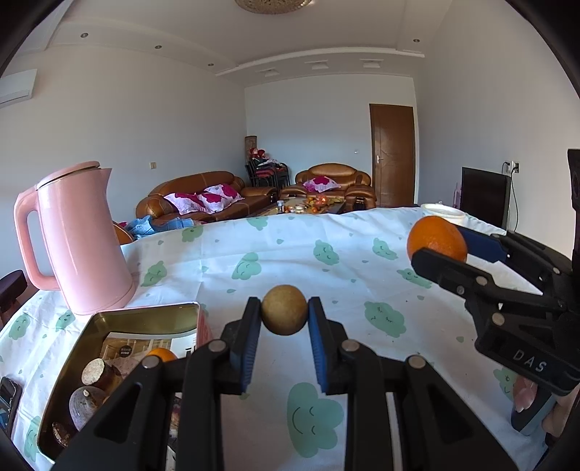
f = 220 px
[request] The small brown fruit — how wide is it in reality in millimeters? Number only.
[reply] 23
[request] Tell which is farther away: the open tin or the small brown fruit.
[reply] open tin
